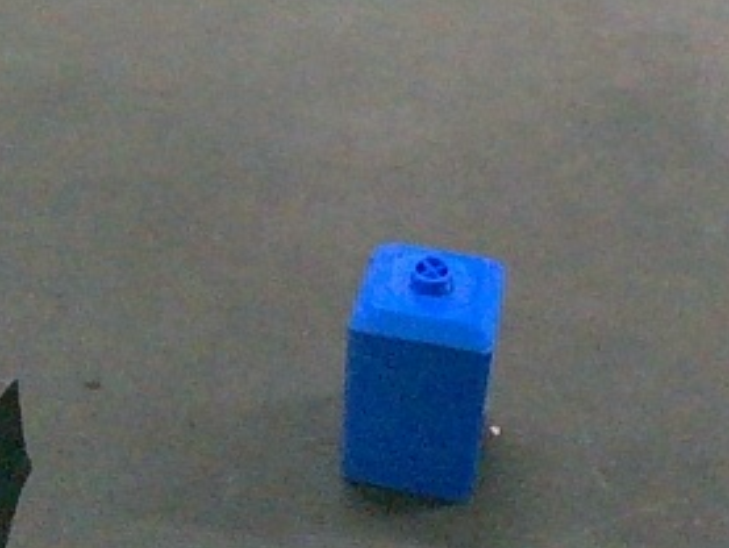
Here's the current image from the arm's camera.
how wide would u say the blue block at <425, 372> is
4.6 centimeters
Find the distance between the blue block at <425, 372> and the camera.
33.1 centimeters
